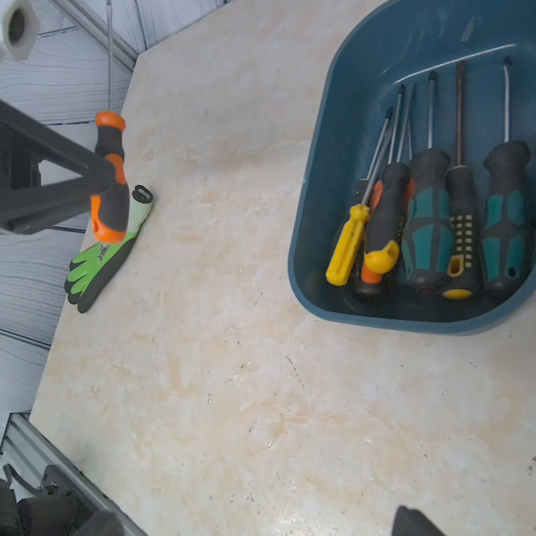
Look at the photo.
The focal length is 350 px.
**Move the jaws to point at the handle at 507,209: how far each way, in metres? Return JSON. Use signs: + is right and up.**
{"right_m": 0.158, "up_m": 0.044}

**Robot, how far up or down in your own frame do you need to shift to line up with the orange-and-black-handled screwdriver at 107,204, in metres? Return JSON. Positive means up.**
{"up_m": 0.046}

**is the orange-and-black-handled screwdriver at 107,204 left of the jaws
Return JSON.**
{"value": true}

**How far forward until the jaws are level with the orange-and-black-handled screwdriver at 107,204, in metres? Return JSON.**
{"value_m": 0.171}

